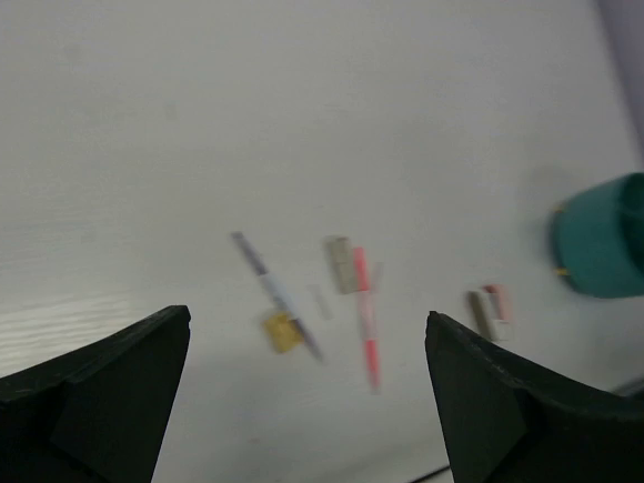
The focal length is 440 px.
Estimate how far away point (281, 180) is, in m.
0.412
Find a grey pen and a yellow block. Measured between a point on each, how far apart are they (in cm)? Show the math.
Grey pen: at (271, 283), depth ≈ 38.9 cm
Yellow block: at (283, 333), depth ≈ 38.5 cm
Gap across the image ≈ 4.5 cm
Depth gap = 38.9 − 38.5 = 0.4 cm
Straight-line distance = √(gap across the image² + depth gap²) = √(4.5² + 0.4²) = 4.5 cm
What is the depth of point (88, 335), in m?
0.324
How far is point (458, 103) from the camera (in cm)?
52.6
